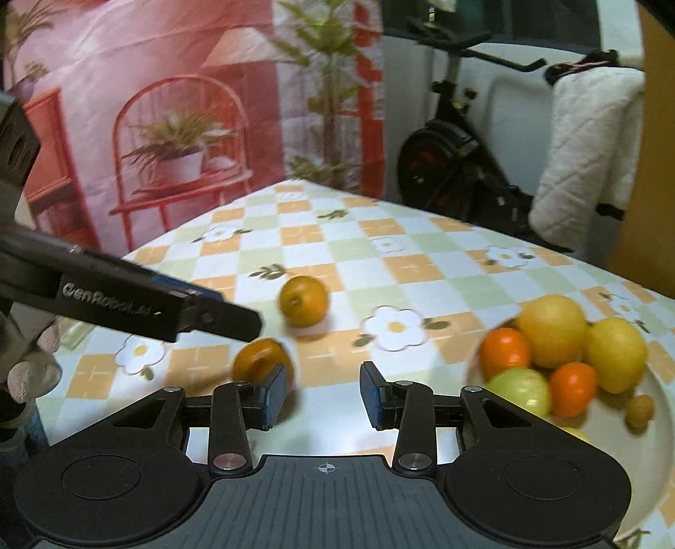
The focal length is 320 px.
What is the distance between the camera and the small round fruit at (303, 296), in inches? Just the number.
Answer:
9.6
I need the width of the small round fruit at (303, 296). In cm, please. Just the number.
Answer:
4.0
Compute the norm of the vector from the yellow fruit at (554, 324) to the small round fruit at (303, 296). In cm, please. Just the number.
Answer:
18.9
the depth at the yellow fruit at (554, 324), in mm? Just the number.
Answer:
176
